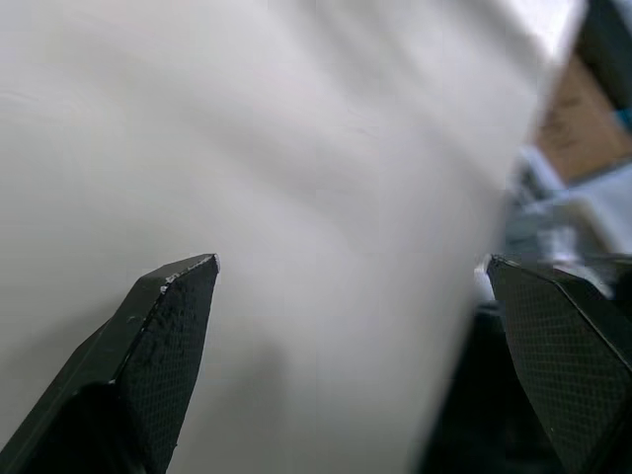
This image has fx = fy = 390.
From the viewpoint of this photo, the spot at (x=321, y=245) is 140 mm away.
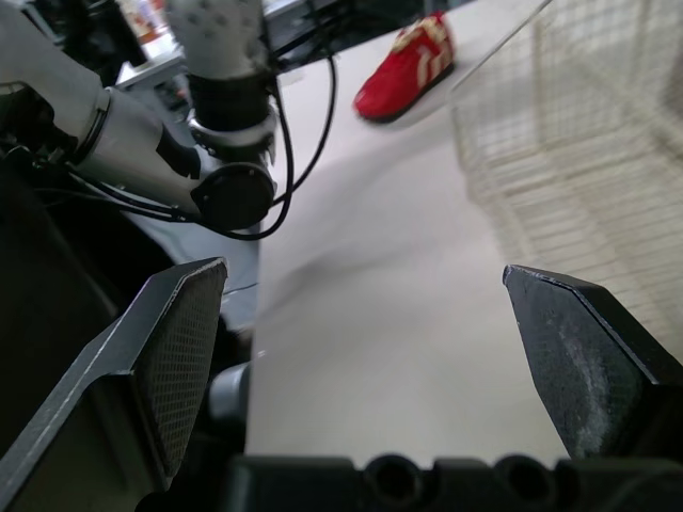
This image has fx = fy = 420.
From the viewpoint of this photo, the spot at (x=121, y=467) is 62 mm away.
